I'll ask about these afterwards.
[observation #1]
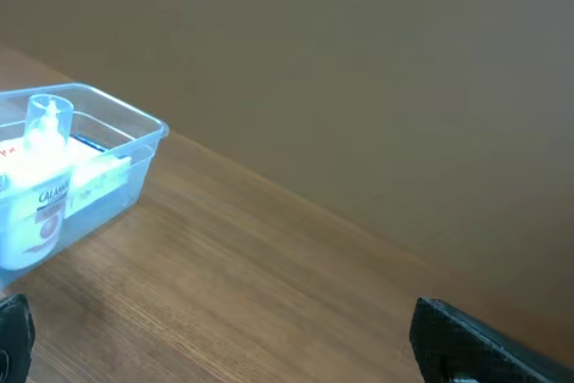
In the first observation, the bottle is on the left.
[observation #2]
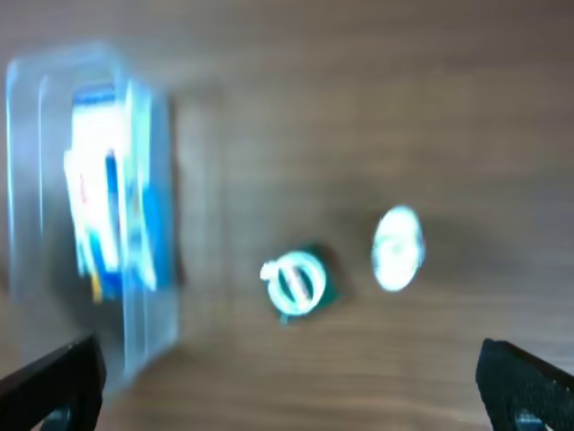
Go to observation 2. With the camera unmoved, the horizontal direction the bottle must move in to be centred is left.
